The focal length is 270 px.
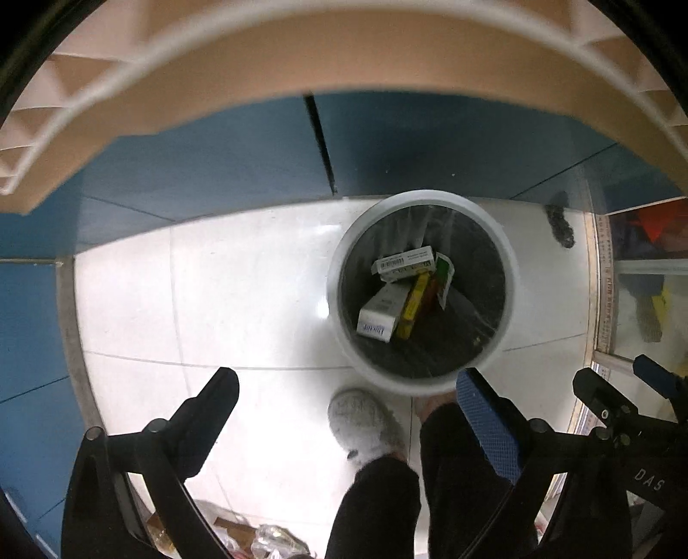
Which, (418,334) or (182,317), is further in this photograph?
(182,317)

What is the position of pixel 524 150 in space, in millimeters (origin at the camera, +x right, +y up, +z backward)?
(214, 171, -236)

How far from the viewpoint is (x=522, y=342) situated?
0.574 metres

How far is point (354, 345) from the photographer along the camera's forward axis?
1.046ft

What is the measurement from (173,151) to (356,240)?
0.243m

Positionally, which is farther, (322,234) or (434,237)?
(322,234)

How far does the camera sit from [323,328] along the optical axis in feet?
1.915

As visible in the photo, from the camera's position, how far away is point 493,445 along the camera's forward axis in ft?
0.248

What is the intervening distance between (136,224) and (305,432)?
0.656 meters

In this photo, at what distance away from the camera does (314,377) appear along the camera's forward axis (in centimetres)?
59.1

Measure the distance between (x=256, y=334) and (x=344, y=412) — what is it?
0.268 metres

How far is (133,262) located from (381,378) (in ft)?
2.472

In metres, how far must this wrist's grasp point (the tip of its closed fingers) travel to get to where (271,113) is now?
0.201

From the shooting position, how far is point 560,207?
1.665 feet

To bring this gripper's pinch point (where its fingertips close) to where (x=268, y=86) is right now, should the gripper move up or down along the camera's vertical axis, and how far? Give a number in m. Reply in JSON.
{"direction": "up", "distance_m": 0.131}

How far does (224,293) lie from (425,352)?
0.470 m

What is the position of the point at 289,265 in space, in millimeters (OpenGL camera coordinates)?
(-131, 58, -578)

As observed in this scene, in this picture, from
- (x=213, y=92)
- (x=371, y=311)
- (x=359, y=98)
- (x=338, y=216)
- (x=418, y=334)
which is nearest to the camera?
(x=213, y=92)

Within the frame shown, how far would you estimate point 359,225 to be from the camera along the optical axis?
31.9 centimetres

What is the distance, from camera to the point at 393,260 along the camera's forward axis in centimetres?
42.7

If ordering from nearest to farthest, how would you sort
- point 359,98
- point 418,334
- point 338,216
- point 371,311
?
point 359,98, point 371,311, point 418,334, point 338,216

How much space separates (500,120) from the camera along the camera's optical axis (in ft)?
0.584

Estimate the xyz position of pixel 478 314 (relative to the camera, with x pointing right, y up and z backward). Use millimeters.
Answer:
(188, -33, -350)

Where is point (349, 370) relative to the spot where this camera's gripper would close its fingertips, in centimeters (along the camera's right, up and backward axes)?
(0.3, -14.6, -45.7)

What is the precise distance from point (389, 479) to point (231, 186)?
0.554 m

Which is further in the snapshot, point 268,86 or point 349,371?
point 349,371

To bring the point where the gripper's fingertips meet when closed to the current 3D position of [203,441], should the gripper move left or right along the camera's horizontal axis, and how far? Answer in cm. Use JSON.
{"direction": "left", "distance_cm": 5.3}
